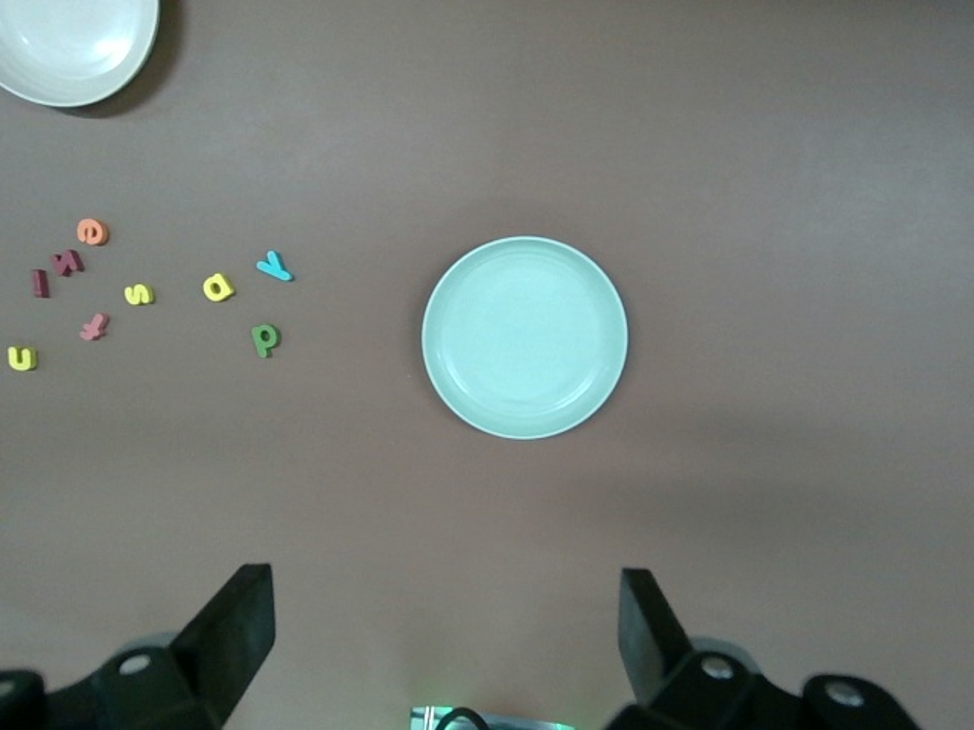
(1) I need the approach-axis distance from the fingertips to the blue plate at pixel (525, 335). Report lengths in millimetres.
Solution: That'd be 432mm.
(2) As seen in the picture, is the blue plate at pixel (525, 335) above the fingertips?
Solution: Yes.
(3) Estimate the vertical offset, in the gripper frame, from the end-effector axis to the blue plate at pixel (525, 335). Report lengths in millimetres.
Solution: It's 42mm up in the gripper's frame.
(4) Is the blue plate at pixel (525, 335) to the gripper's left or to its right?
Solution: Right!
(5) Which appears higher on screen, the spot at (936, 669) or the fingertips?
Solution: In the image, the fingertips appear higher than the spot at (936, 669).
